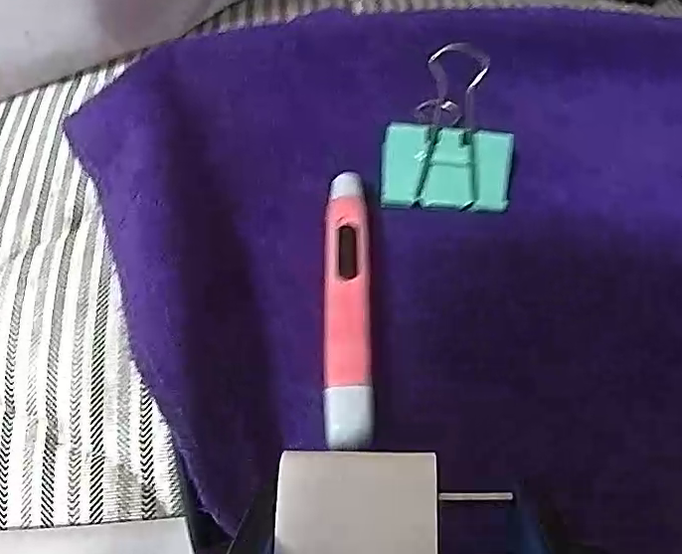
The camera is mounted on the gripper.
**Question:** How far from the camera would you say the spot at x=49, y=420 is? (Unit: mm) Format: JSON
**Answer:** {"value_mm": 169}

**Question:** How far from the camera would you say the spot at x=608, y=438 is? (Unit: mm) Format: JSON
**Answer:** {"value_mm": 161}

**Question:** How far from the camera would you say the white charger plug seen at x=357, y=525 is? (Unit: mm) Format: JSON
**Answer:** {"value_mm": 98}

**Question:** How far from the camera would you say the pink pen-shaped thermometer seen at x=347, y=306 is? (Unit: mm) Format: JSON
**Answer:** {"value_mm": 166}

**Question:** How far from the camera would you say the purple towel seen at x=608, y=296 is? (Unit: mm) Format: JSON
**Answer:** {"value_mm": 188}

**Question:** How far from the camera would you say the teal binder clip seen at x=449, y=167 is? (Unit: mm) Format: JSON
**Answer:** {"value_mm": 199}

